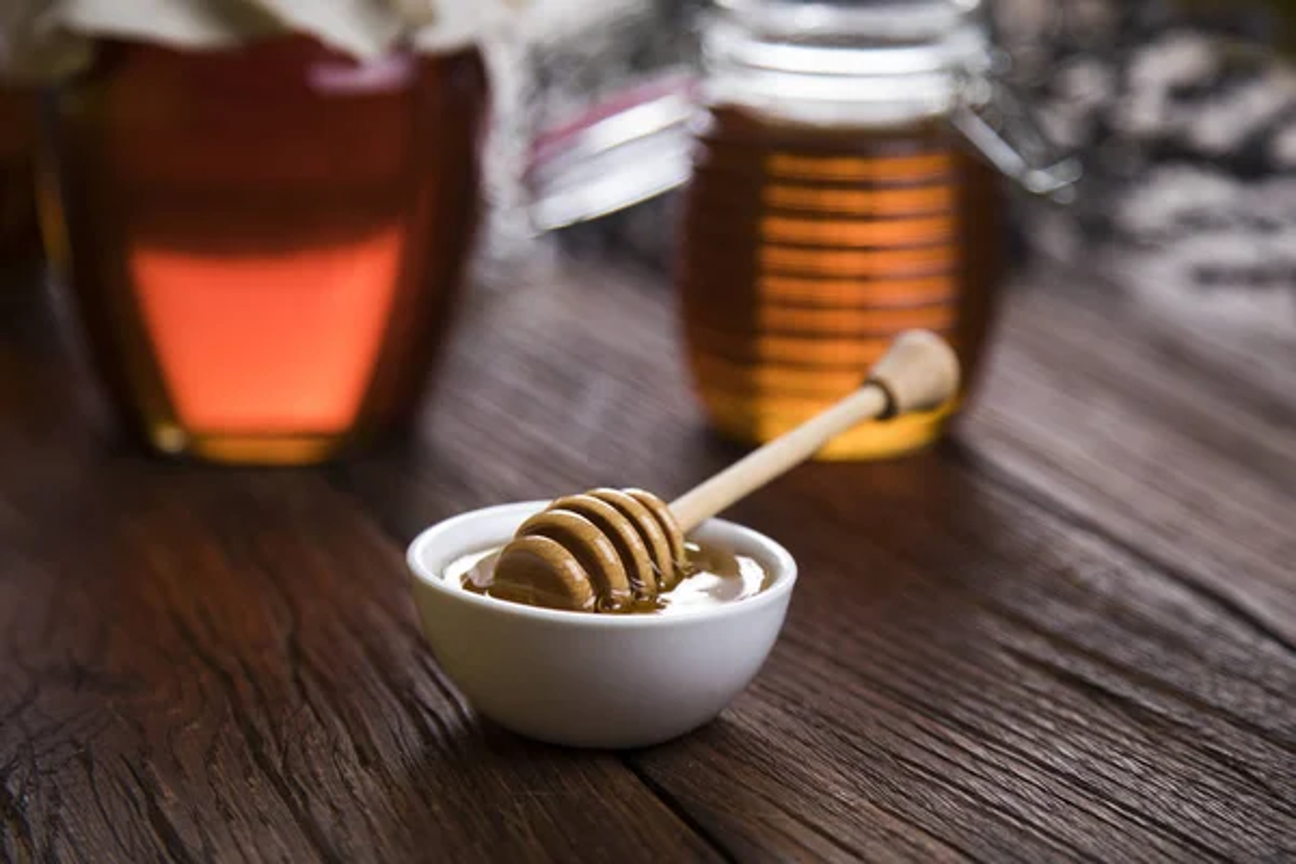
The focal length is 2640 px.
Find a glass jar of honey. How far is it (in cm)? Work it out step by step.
Pixel: (266, 238)
Edge pixels: (98, 368), (478, 61)
Size in the image = √((478 - 98)² + (368 - 61)²) = 489 px
True size ≈ 14.4 cm
Distance from the camera = focal length × true size / size in the image = 2640 × 14.4 / 489 = 77.7 cm
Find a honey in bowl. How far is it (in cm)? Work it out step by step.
Pixel: (687, 595)
Edge pixels: (446, 582), (770, 582)
Size in the image = 770 - 446 = 324 px
True size ≈ 7.6 cm
Distance from the camera = focal length × true size / size in the image = 2640 × 7.6 / 324 = 61.9 cm
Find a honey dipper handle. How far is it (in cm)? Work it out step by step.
Pixel: (878, 398)
Edge pixels: (677, 519), (951, 351)
Size in the image = √((951 - 677)² + (519 - 351)²) = 321 px
True size ≈ 8.7 cm
Distance from the camera = focal length × true size / size in the image = 2640 × 8.7 / 321 = 71.6 cm
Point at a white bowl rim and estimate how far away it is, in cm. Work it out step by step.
Pixel: (592, 618)
Edge pixels: (407, 562), (791, 588)
Size in the image = √((791 - 407)² + (588 - 562)²) = 385 px
True size ≈ 9.0 cm
Distance from the camera = focal length × true size / size in the image = 2640 × 9.0 / 385 = 61.7 cm
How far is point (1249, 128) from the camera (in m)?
1.04
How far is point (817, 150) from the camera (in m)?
0.78
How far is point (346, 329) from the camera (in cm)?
79.2
